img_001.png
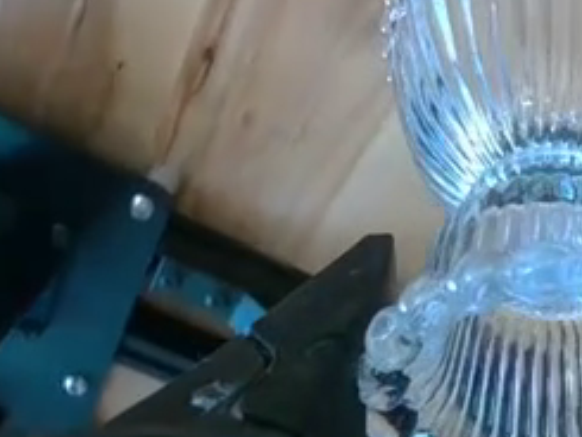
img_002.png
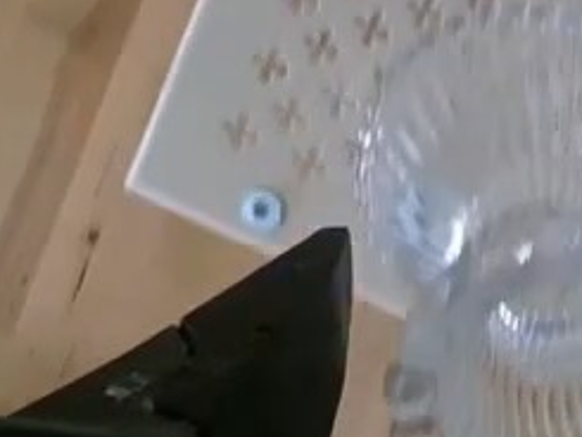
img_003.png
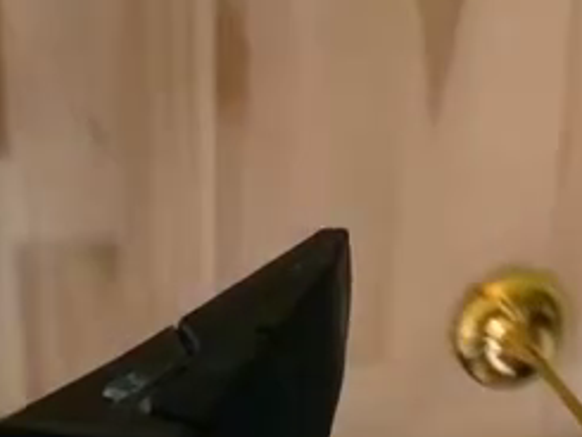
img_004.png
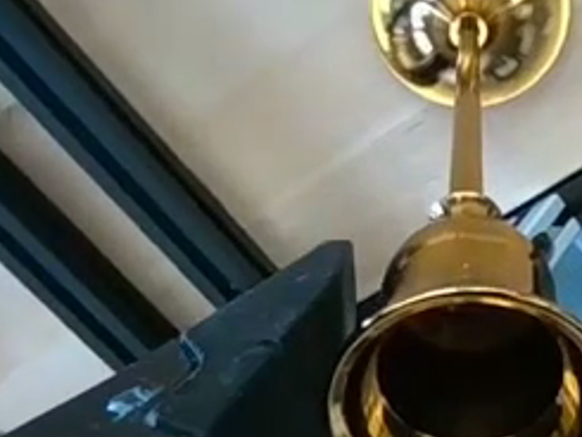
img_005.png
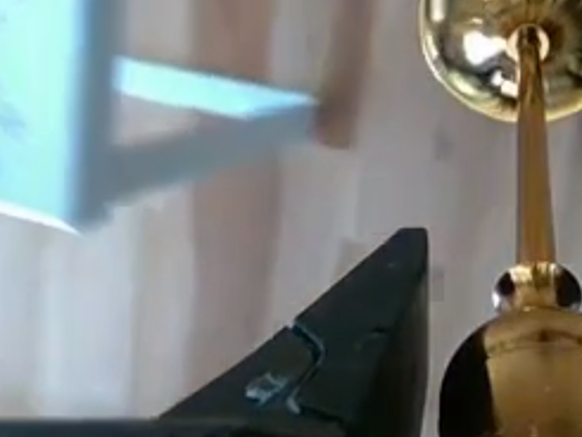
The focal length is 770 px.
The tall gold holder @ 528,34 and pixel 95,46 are 118 mm apart.
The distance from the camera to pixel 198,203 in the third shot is 386 mm.
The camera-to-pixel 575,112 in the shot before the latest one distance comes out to 260 mm.
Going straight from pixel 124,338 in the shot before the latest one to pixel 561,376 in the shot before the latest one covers 251 mm.
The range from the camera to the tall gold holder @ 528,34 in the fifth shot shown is 215 mm.
